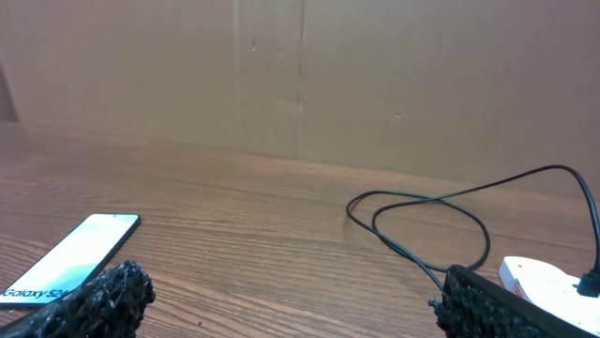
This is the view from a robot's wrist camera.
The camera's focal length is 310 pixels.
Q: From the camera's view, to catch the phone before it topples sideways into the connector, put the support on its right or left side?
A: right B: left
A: A
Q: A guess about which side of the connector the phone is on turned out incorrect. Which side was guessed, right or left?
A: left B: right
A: B
